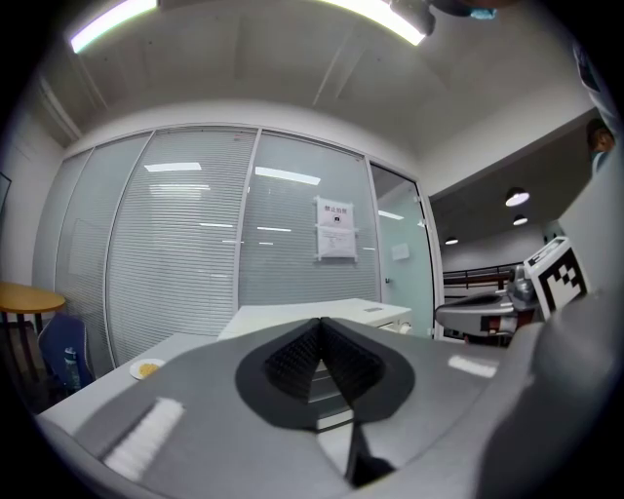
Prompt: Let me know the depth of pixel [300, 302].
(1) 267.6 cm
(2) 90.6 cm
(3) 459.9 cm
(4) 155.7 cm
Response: 2

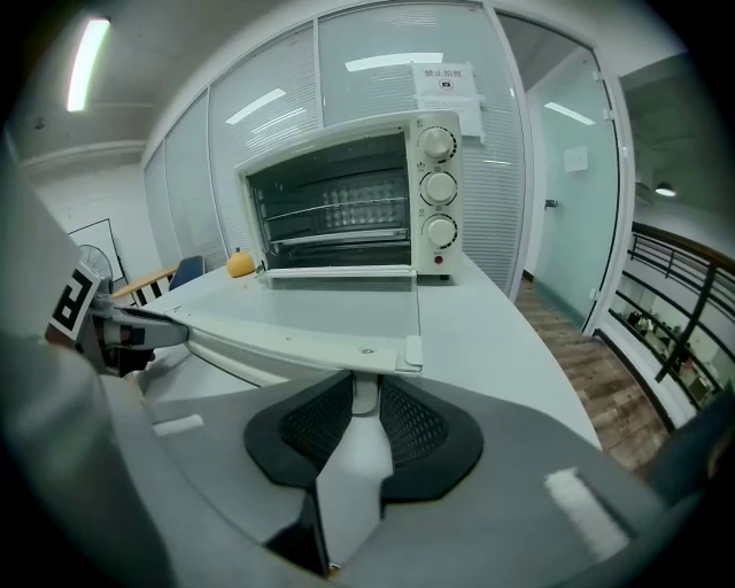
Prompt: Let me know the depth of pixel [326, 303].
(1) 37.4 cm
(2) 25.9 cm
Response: 2

